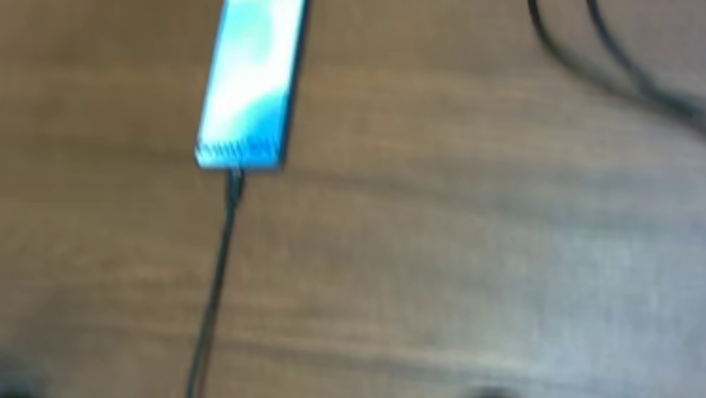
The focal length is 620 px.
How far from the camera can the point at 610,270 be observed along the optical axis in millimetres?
333

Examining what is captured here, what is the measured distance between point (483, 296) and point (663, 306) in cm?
8.4

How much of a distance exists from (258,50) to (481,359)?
0.266m

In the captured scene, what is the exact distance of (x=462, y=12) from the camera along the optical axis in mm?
405

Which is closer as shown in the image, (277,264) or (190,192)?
(277,264)

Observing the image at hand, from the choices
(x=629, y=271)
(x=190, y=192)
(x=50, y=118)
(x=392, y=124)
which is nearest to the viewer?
(x=629, y=271)

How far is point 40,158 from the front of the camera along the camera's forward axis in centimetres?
54.1

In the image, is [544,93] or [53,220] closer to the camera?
[544,93]

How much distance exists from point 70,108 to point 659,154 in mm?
468

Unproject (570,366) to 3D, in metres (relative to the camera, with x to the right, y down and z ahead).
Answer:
(0.108, 0.084, 0.328)

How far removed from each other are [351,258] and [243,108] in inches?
5.55

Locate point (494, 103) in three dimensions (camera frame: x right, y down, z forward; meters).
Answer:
(0.083, -0.057, 0.381)

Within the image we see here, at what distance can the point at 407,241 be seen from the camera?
0.379 metres

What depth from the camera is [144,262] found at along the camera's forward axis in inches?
17.95

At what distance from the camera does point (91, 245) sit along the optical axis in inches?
19.05

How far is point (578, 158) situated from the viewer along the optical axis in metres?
0.354

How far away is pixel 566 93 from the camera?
366 mm

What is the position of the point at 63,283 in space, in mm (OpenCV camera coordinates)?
(-242, 71, 485)

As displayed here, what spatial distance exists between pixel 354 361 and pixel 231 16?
28.0 cm

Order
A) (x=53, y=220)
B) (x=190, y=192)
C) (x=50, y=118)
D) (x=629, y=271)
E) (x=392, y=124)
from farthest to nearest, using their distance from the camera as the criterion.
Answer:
1. (x=50, y=118)
2. (x=53, y=220)
3. (x=190, y=192)
4. (x=392, y=124)
5. (x=629, y=271)

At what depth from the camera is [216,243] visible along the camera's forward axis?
433 millimetres

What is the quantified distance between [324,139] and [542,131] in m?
0.138

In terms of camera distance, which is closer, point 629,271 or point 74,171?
point 629,271
